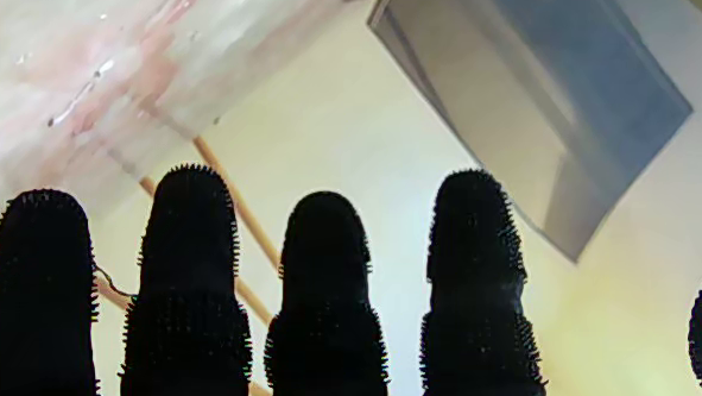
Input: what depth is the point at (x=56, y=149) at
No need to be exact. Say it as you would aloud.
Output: Thirteen inches
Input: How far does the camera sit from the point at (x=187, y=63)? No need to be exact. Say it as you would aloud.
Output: Fifteen inches
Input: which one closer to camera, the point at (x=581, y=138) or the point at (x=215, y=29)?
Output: The point at (x=215, y=29)
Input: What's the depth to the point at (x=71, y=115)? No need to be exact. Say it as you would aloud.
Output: Twelve inches
